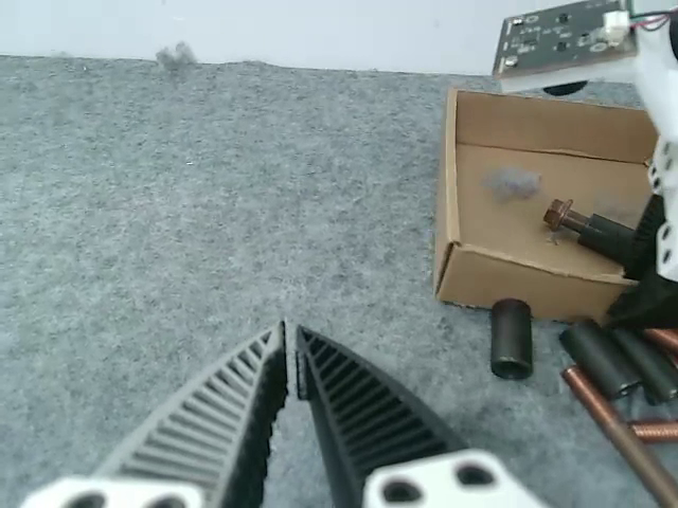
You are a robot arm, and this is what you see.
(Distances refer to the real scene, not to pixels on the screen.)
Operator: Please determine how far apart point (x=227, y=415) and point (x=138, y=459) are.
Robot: approx. 0.017 meters
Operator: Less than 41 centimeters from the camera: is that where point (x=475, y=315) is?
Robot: yes
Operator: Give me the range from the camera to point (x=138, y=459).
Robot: approx. 0.083 meters
